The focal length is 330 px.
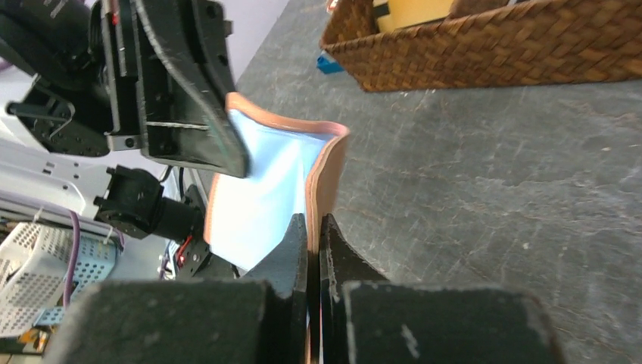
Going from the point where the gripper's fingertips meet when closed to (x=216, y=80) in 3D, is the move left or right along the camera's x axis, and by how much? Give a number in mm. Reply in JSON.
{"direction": "left", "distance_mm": 59}

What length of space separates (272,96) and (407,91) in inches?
10.86

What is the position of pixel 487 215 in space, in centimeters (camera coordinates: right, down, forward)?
(11.9, 2.3, 23.2)

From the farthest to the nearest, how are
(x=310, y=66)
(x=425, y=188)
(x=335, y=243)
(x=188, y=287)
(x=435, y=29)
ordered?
(x=310, y=66) → (x=425, y=188) → (x=435, y=29) → (x=335, y=243) → (x=188, y=287)

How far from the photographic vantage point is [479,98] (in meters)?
0.273

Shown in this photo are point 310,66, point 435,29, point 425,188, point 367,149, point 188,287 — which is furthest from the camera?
point 310,66

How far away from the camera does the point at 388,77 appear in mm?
327

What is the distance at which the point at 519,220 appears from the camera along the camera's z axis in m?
0.216

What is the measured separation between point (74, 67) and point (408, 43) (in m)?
0.252

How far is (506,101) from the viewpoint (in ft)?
0.838

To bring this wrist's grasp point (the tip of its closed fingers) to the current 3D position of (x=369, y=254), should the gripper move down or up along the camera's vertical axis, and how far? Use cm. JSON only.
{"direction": "down", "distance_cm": 4.6}

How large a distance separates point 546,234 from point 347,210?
0.168m

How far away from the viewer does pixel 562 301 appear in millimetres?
185

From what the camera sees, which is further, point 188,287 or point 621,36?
point 621,36

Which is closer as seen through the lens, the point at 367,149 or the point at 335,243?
the point at 335,243

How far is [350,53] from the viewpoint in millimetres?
316

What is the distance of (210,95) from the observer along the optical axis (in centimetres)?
18.0

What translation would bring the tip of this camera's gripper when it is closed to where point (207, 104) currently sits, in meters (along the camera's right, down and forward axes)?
(-0.058, -0.059, 0.026)

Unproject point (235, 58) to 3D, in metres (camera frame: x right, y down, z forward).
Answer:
(-0.189, -0.282, 0.737)

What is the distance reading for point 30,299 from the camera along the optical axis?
68.7 cm

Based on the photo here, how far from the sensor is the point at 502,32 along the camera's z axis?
0.209 metres

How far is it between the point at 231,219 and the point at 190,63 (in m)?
0.092

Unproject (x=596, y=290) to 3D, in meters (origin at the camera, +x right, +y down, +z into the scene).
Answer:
(0.151, 0.059, 0.177)

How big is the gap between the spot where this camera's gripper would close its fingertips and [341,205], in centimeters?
18.8

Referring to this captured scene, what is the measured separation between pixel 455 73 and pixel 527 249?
0.149 meters

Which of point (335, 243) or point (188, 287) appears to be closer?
point (188, 287)

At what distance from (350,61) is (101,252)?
74.5 centimetres
